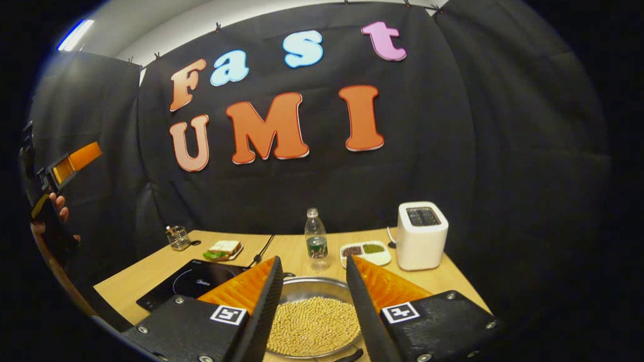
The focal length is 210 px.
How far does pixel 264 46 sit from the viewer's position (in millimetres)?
694

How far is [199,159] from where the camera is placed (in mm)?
842

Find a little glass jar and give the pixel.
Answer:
[177, 237]

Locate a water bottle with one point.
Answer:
(316,240)

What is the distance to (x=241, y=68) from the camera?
2.399 ft

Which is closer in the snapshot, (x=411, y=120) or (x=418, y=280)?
(x=418, y=280)

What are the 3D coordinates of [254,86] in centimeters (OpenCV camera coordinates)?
(-27.3, -45.3, 74.9)

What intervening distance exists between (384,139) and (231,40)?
87.6 cm

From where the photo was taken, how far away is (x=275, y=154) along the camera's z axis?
2.688ft

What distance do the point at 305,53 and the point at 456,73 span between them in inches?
26.86

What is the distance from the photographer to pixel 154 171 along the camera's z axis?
33.49 inches

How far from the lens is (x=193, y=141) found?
82.7cm

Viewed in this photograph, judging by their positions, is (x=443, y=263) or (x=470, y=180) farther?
(x=470, y=180)

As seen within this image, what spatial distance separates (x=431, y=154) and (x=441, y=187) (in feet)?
0.570

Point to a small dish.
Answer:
(365,252)

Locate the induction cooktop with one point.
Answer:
[185,283]

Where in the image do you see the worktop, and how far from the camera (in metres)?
(454, 275), 0.430 metres

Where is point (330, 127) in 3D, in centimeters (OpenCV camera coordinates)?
(3.7, -23.6, 77.1)

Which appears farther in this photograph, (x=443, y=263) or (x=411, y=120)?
(x=411, y=120)

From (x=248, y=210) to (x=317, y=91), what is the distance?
65.7 cm

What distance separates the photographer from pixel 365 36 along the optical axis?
651mm

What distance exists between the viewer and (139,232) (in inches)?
29.98

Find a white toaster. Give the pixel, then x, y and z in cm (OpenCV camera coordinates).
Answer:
[421, 234], at (26.4, 15.6, 47.8)
